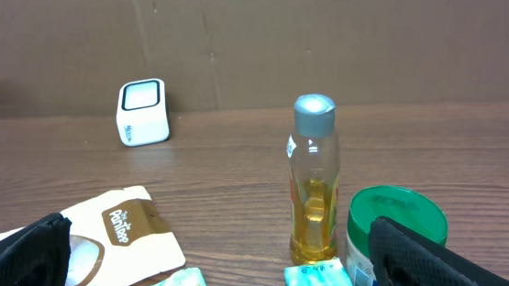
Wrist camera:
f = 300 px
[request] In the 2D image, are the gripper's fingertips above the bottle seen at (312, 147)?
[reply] No.
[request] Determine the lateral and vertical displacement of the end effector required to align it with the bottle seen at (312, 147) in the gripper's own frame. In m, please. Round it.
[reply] It's 0.07 m to the right and 0.04 m down.
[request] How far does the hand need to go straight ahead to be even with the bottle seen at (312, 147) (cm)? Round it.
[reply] Looks like 13 cm.
